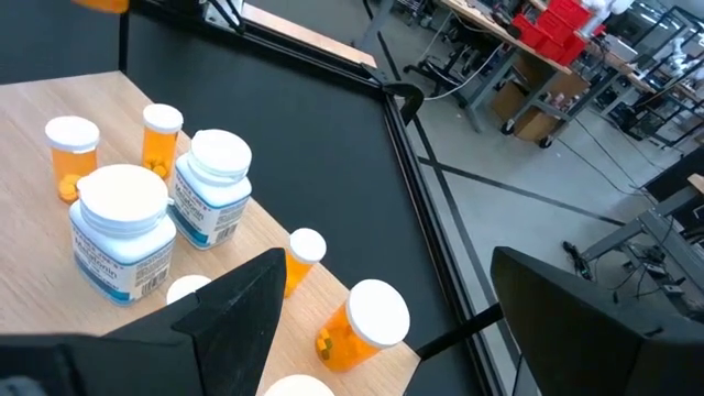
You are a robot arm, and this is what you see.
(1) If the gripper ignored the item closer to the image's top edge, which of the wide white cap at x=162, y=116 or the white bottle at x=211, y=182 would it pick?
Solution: the white bottle
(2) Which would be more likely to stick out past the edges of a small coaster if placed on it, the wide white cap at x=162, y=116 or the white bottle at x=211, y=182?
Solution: the white bottle
